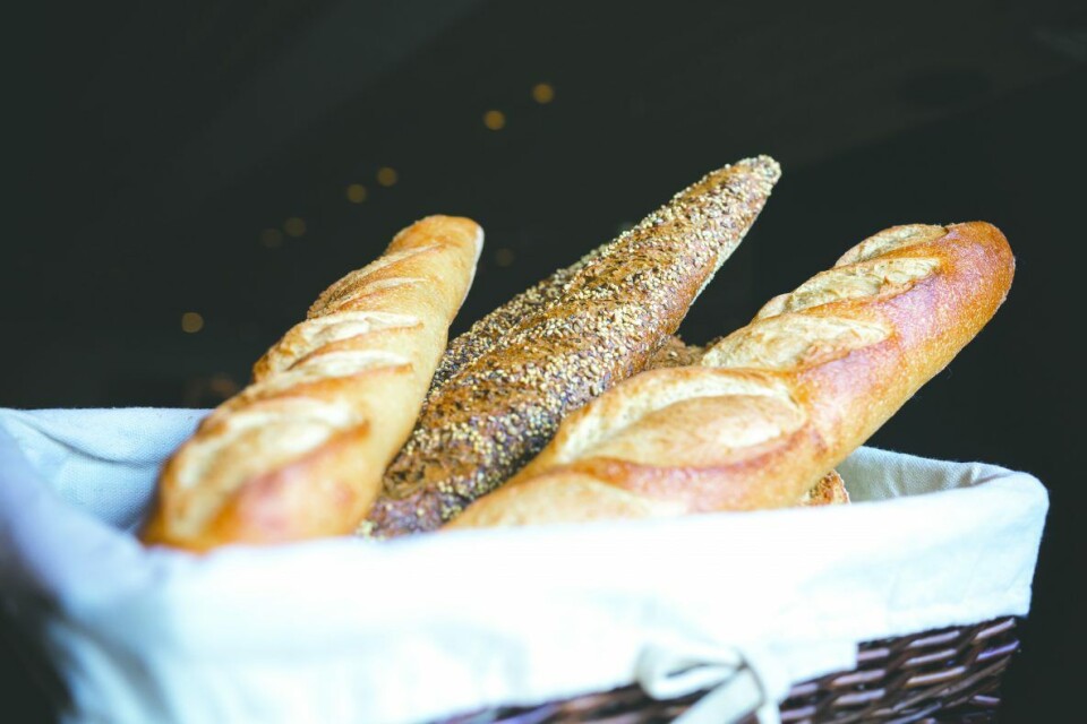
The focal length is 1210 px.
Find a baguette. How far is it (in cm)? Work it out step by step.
Location: (769, 389)
Edge pixels: (456, 525), (1009, 258)
Size in pixels = √((1009 - 456)² + (525 - 258)²) = 614 px
Actual size ≈ 27.0 cm
Depth = focal length · actual size / size in pixels = 1210 · 27.0 / 614 = 53.2 cm
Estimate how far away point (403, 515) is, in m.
0.51
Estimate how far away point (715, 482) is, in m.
0.48
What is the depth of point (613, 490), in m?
0.46
